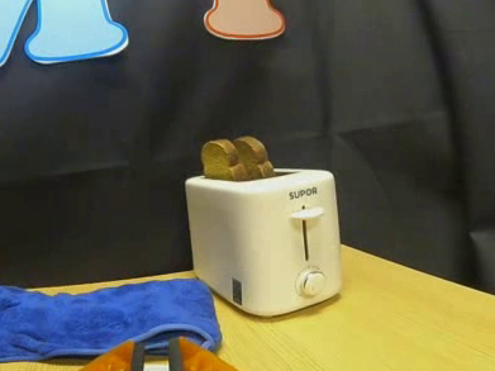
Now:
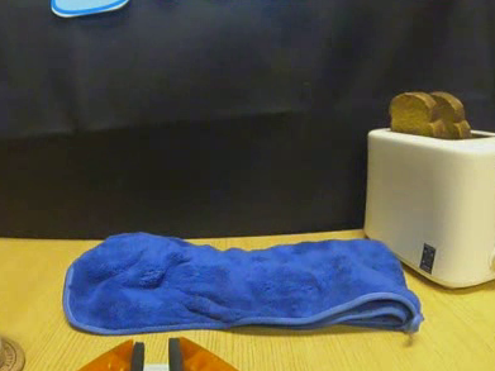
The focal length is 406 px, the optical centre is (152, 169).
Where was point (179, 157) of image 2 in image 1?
[11, 213]
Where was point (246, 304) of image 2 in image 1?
[58, 339]
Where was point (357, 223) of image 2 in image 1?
[187, 265]
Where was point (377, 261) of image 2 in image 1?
[188, 297]
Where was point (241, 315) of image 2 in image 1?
[53, 348]
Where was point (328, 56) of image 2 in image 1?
[144, 111]
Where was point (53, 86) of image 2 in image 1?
out of view
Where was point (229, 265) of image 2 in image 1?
[50, 307]
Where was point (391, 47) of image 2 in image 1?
[209, 97]
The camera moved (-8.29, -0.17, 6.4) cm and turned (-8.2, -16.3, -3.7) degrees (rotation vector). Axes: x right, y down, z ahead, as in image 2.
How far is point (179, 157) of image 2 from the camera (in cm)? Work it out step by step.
Same point in image 1: (11, 213)
Lens distortion: too large to triangulate
Depth ≈ 59.3 cm
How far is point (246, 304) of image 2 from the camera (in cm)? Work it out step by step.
Same point in image 1: (58, 339)
Lens distortion: too large to triangulate
Depth ≈ 36.1 cm
